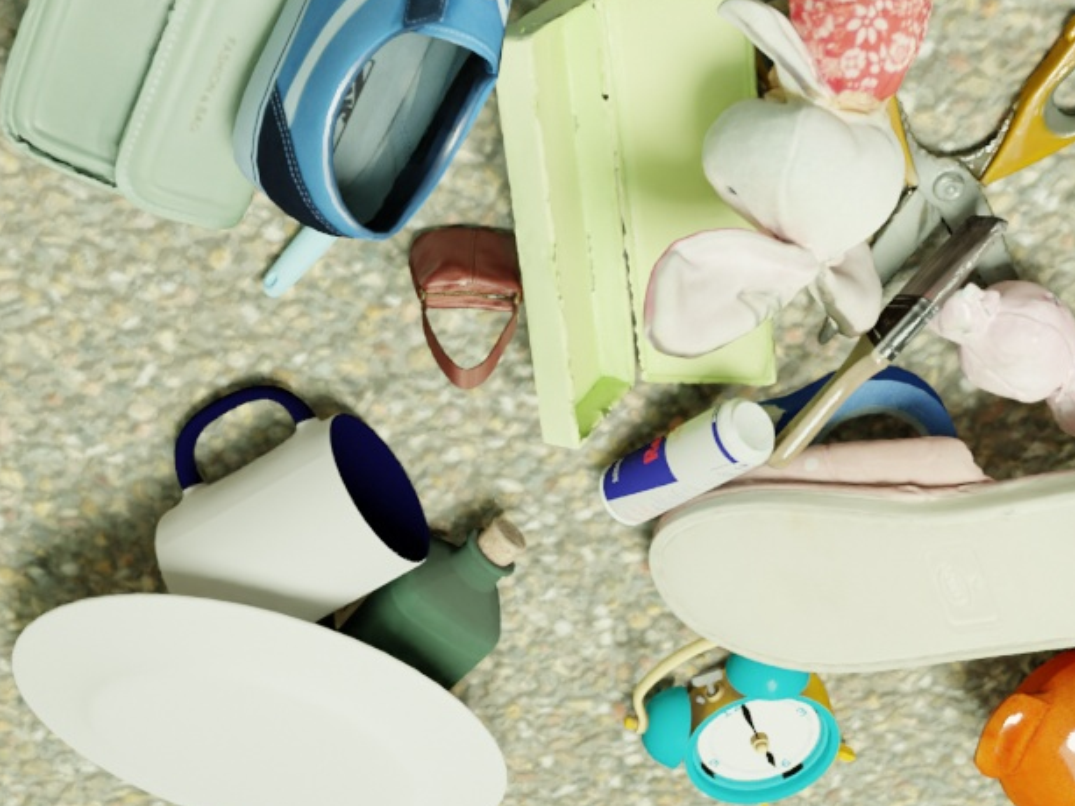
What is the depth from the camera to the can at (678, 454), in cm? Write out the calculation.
Opposite edges: (605, 506), (771, 417)
Physical size across the view ≈ 8.7 cm
Apparent size = √((771 − 605)² + (506 − 417)²) = 188 px
Focal length ≈ 1610 px
Depth = focal length × physical size ÷ apparent size = 1610 × 8.7 ÷ 188 = 74.5 cm
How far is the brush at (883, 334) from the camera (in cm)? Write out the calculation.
Opposite edges: (996, 216), (767, 464)
Physical size across the view ≈ 15.0 cm
Apparent size = √((996 − 767)² + (464 − 216)²) = 338 px
Depth = focal length × physical size ÷ apparent size = 1610 × 15.0 ÷ 338 = 71.4 cm
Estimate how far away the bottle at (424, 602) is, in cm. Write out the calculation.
Opposite edges: (358, 640), (515, 524)
Physical size across the view ≈ 9.5 cm
Apparent size = √((515 − 358)² + (640 − 524)²) = 195 px
Depth = focal length × physical size ÷ apparent size = 1610 × 9.5 ÷ 195 = 78.4 cm
